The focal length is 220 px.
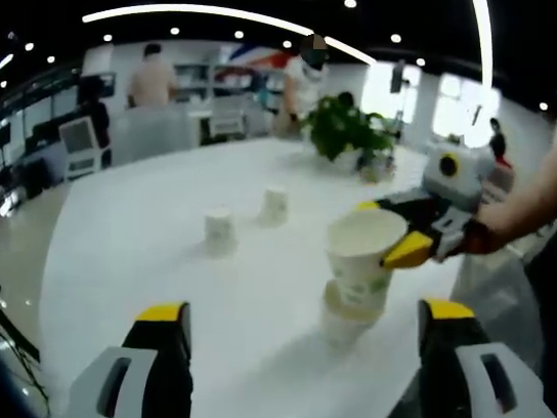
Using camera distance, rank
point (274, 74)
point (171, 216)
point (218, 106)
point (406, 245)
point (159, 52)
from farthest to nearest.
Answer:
point (274, 74) > point (218, 106) > point (159, 52) > point (171, 216) > point (406, 245)

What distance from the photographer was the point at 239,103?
2804mm

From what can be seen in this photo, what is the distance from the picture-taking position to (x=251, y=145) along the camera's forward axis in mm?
1158

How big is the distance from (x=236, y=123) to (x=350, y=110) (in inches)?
95.17

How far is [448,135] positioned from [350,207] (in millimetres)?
4261

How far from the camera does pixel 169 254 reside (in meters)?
0.390

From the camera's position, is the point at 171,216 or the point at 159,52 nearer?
the point at 171,216

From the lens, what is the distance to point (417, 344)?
0.771 ft

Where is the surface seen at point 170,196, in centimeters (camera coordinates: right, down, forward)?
(-32.6, -3.9, 60.0)

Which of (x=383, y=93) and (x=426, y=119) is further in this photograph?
(x=383, y=93)

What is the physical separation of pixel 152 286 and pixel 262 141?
1.085m

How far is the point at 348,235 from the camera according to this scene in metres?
0.175

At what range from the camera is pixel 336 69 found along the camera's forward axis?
502.5 centimetres

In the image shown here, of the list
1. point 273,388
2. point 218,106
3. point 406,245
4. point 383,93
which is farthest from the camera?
point 383,93

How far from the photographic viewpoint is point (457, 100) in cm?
315.7

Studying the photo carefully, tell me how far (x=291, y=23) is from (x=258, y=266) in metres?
4.562

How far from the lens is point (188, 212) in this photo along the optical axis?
530mm

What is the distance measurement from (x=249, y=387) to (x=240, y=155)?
0.933 meters

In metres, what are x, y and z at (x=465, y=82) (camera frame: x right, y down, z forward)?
(4.014, -2.859, 2.834)

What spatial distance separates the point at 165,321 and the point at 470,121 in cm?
348.2

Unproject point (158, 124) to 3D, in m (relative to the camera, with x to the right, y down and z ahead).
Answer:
(-0.626, -0.428, 0.937)

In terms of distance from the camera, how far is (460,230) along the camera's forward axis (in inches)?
6.15

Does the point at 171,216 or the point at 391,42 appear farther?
the point at 391,42
